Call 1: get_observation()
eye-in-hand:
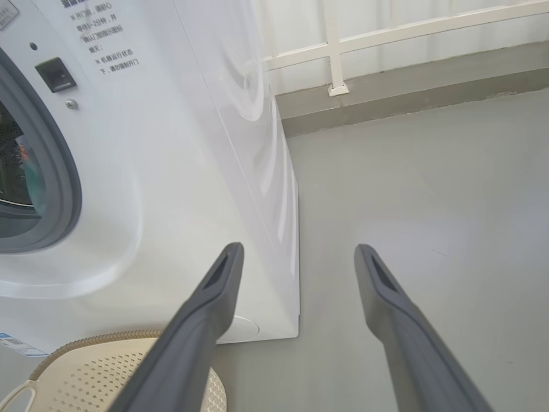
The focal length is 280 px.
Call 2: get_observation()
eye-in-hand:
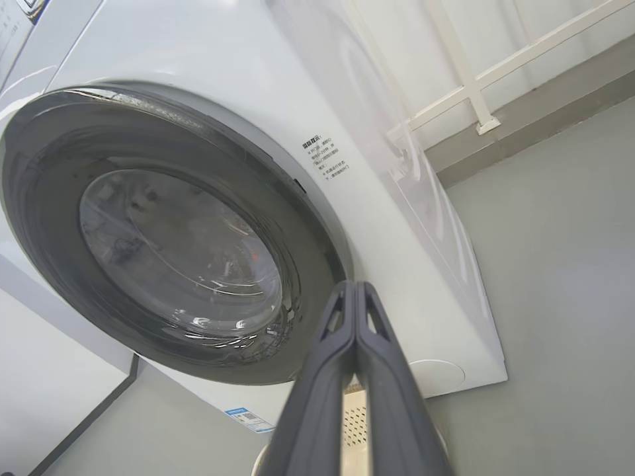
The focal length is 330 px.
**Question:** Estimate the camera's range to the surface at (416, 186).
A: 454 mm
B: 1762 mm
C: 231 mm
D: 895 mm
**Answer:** A: 454 mm

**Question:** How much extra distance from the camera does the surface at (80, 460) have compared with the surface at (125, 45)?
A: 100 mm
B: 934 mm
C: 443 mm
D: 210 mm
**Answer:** B: 934 mm

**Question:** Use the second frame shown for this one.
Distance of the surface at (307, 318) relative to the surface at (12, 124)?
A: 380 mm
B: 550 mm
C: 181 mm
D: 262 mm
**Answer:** A: 380 mm

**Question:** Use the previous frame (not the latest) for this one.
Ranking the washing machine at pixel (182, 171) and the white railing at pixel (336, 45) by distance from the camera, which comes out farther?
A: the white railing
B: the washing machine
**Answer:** A: the white railing

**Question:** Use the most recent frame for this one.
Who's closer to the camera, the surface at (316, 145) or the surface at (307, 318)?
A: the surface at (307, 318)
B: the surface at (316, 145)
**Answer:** B: the surface at (316, 145)

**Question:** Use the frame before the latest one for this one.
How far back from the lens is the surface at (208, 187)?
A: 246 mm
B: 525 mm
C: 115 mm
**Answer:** A: 246 mm

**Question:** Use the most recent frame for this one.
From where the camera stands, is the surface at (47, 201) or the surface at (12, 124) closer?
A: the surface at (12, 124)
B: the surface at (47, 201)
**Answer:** A: the surface at (12, 124)

